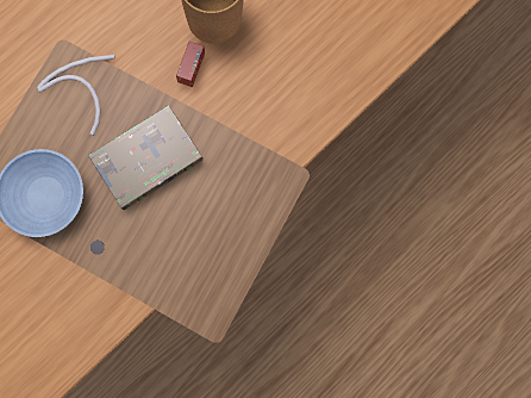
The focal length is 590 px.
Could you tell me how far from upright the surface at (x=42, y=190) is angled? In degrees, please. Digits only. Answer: 90
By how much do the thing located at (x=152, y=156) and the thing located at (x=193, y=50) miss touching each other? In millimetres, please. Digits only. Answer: 42
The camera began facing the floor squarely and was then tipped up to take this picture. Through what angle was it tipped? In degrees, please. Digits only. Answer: 8
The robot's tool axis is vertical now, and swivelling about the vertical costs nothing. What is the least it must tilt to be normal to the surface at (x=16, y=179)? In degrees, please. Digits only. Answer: 39
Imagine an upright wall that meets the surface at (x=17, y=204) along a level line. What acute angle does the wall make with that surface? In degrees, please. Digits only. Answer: 54
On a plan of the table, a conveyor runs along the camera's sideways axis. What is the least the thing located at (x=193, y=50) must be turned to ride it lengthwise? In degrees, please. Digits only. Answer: 71
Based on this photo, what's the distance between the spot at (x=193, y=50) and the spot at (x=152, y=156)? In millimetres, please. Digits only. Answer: 161
